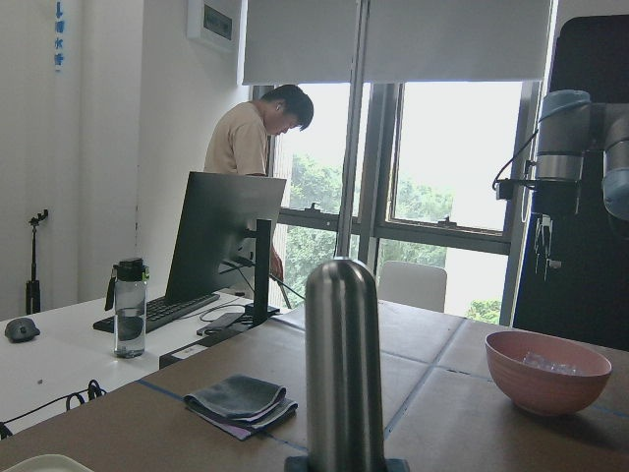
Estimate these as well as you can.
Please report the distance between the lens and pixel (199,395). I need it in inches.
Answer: 27.4
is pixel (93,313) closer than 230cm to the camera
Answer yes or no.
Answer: Yes.
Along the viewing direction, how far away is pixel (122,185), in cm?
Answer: 228.1
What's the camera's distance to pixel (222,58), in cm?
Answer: 267.5
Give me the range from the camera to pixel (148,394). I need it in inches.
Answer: 28.4
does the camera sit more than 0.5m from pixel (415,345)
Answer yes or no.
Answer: Yes.
